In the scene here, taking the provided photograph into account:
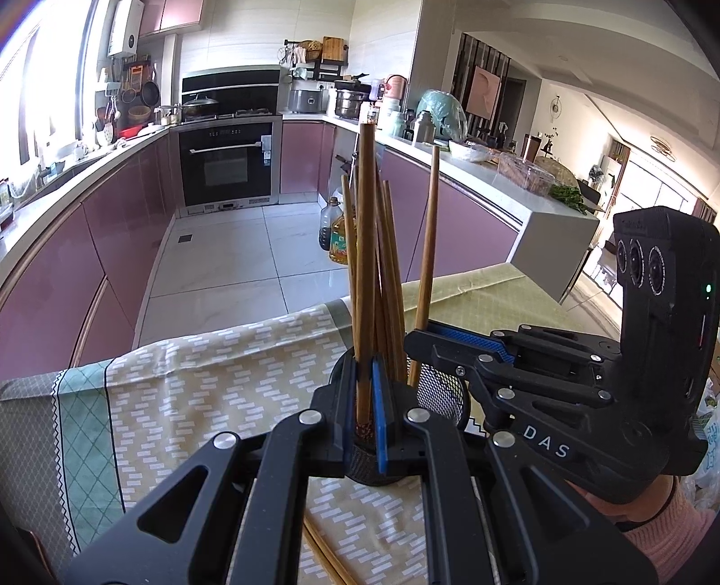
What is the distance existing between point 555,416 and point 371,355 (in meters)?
0.079

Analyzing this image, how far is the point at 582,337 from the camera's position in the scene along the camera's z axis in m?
0.131

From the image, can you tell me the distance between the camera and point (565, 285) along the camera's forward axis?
0.945 metres

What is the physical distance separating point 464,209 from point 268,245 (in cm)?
131.4

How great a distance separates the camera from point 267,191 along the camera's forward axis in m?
2.099

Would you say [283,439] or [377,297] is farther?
[377,297]

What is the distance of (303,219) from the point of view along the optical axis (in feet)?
6.736

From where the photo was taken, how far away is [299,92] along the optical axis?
178.2 centimetres

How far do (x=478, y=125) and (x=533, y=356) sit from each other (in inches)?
150.35

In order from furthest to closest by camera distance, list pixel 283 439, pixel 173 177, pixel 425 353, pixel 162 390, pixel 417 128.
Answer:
pixel 173 177, pixel 417 128, pixel 162 390, pixel 425 353, pixel 283 439

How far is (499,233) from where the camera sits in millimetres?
685

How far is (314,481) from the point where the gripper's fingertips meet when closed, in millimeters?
133

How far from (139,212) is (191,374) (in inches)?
55.94

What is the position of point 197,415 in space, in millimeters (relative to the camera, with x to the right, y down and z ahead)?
(-148, 111, 199)

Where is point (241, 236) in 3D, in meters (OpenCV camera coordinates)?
(-0.837, -0.381, 1.776)

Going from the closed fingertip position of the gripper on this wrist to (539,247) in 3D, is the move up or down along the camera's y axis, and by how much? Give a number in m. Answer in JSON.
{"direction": "up", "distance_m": 0.160}

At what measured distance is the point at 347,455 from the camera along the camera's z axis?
2.71 inches

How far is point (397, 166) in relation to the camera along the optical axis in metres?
1.110

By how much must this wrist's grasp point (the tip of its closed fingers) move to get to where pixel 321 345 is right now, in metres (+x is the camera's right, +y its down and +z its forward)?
(-0.042, 0.022, 0.153)

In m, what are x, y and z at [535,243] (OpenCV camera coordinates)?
(0.477, -0.132, 0.647)

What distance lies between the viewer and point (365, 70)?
5.595 ft

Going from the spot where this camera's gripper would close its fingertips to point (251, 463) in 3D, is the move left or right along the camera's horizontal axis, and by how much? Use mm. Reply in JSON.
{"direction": "left", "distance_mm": 31}

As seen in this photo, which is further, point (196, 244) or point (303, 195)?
point (303, 195)

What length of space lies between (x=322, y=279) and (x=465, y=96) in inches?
115.06

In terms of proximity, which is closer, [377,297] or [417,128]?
[377,297]

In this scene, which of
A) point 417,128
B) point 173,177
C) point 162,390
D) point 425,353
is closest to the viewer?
point 425,353

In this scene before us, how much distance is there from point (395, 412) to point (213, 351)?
0.226 metres
